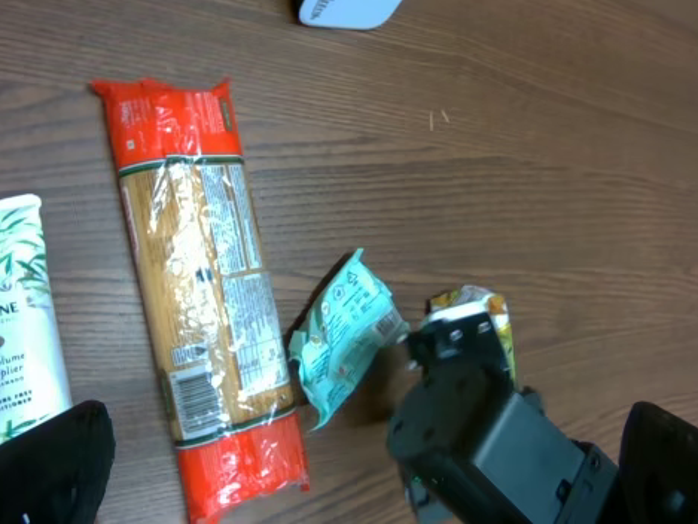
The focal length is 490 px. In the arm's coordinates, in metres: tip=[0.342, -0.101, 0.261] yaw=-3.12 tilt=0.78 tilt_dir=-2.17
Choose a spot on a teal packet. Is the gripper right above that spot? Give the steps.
Teal packet: pixel (354, 323)
Spot straight below the gripper: (161, 358)
Offset right in the image ≈ 0.139 m
Offset up in the image ≈ 0.025 m
Image right, in the arm's axes = (cos(yaw), sin(yaw)) = (cos(-3.12), sin(-3.12)) = (-1.000, -0.022)
Image up, in the arm's axes = (-sin(yaw), cos(yaw)) = (0.022, -1.000)
Move = offset right × image right + offset up × image up = 0.139 × (-1.000, -0.022) + 0.025 × (0.022, -1.000) = (-0.138, -0.028) m
Goal = tip + move = (0.342, -0.101) + (-0.138, -0.028) = (0.204, -0.129) m
Length of the move = √((-0.138)² + (-0.028)²) = 0.141 m
Lined up (within 0.02 m)? 0.141 ≥ 0.02, so no
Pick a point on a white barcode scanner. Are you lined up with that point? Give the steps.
White barcode scanner: pixel (335, 9)
Spot straight below the gripper: (161, 358)
Offset right in the image ≈ 0.115 m
Offset up in the image ≈ 0.284 m
Image right, in the arm's axes = (cos(yaw), sin(yaw)) = (cos(-3.12), sin(-3.12)) = (-1.000, -0.022)
Image up, in the arm's axes = (-sin(yaw), cos(yaw)) = (0.022, -1.000)
Move = offset right × image right + offset up × image up = 0.115 × (-1.000, -0.022) + 0.284 × (0.022, -1.000) = (-0.109, -0.287) m
Goal = tip + move = (0.342, -0.101) + (-0.109, -0.287) = (0.233, -0.388) m
Length of the move = √((-0.109)² + (-0.287)²) = 0.307 m
Lined up (within 0.02 m)? 0.307 ≥ 0.02, so no
